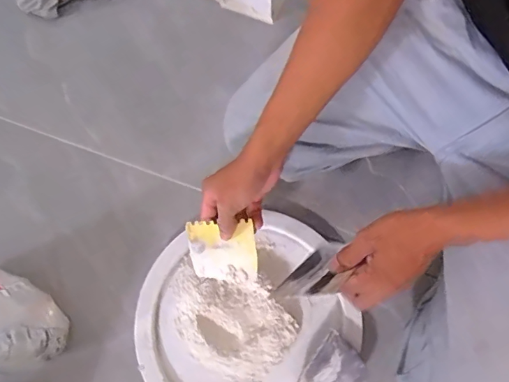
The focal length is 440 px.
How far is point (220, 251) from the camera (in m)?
0.546
